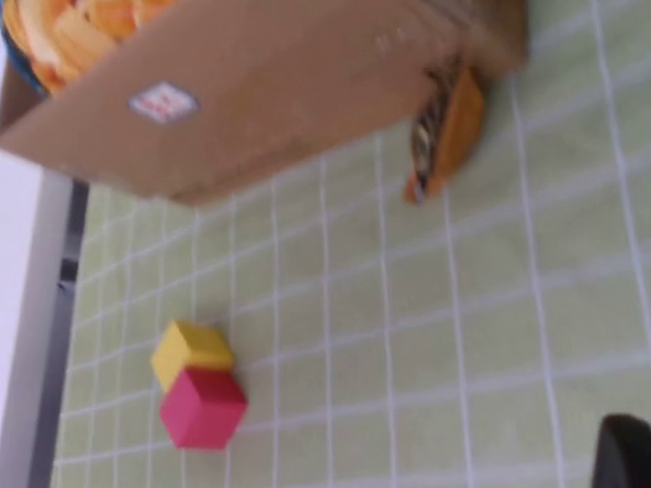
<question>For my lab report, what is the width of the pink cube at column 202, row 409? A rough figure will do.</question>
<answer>Roughly 52 mm.</answer>
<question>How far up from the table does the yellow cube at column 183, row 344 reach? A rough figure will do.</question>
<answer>I'd say 29 mm.</answer>
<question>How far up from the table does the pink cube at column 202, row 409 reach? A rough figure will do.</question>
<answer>Its top is 33 mm up.</answer>
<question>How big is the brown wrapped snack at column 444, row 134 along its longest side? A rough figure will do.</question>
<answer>I'd say 78 mm.</answer>
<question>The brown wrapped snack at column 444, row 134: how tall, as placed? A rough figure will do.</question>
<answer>I'd say 36 mm.</answer>
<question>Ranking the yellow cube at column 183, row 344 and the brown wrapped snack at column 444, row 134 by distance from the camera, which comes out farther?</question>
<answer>The yellow cube.</answer>
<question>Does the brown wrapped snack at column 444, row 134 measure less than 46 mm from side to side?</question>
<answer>yes</answer>
